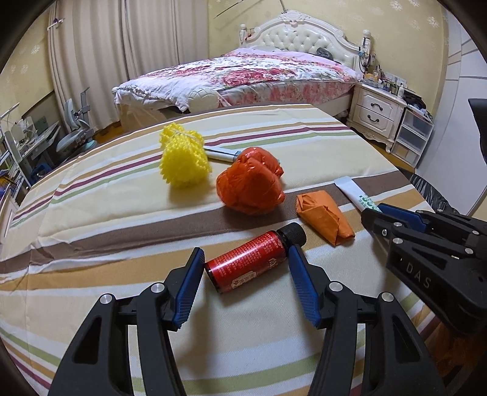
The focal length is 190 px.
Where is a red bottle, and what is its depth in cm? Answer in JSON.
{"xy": [243, 263], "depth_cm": 10.8}
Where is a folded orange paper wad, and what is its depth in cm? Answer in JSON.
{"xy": [324, 218], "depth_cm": 13.8}
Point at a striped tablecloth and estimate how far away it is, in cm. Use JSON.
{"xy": [106, 198], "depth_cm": 18.1}
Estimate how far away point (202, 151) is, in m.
0.181
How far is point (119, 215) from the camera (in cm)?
16.3
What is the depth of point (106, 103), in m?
1.728
